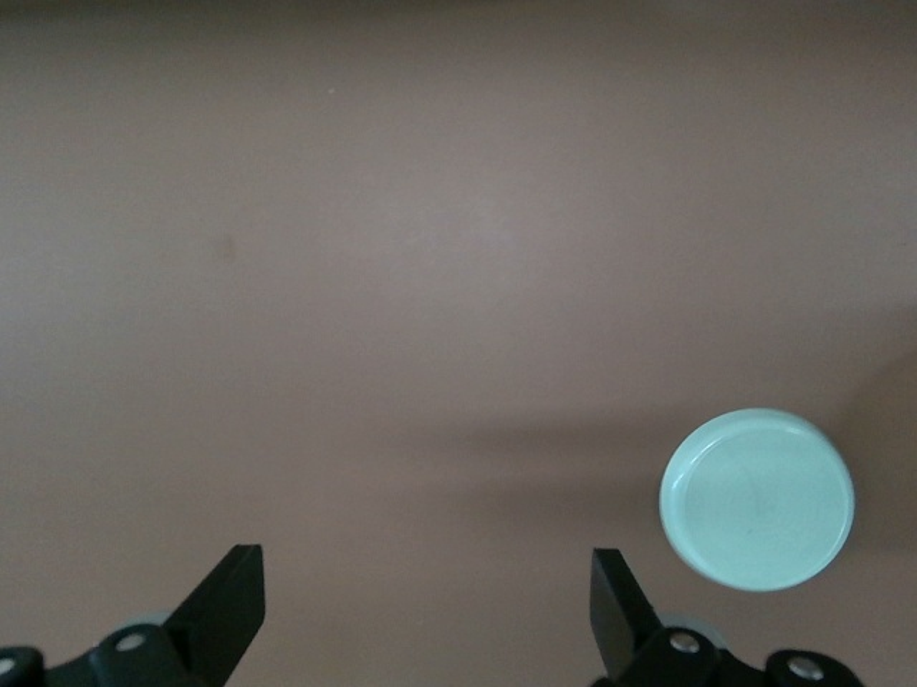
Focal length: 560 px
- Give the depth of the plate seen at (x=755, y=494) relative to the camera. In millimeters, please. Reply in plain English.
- The plate seen at (x=755, y=494) appears at a camera distance of 523 millimeters.
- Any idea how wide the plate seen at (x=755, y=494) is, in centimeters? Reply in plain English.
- The width of the plate seen at (x=755, y=494) is 17.5 centimeters.
